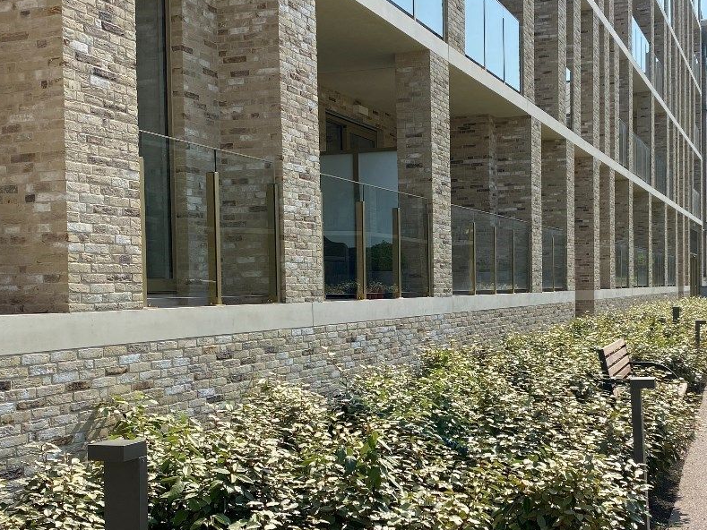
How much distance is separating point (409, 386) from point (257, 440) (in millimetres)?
3221

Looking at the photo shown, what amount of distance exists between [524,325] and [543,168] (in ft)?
16.5

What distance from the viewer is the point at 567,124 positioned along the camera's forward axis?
20393 millimetres

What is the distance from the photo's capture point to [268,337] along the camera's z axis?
8916 millimetres

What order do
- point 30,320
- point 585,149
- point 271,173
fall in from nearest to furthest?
point 30,320 → point 271,173 → point 585,149

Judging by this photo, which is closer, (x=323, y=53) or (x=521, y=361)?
(x=521, y=361)

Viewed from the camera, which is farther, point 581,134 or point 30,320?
point 581,134

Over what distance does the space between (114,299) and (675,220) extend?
32.9 metres

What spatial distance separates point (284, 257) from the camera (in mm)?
9324

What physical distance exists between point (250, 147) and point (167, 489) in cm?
522

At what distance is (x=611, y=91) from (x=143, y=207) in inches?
813

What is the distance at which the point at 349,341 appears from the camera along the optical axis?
34.0 ft

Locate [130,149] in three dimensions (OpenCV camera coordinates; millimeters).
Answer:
(-1684, -870, 7245)

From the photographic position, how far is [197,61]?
32.0 ft

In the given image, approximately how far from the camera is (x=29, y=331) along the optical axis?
614cm

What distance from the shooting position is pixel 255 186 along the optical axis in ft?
29.4

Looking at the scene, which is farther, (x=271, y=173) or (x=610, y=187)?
(x=610, y=187)

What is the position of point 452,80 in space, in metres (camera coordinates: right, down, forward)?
(1.59, -2.96, 14.69)

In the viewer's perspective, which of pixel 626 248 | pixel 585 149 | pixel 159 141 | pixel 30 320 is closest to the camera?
pixel 30 320

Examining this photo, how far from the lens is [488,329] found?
15063mm

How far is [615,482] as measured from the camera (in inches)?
218

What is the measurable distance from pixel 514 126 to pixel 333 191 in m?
8.16

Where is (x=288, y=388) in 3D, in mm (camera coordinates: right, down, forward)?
(-542, 1052, 7815)
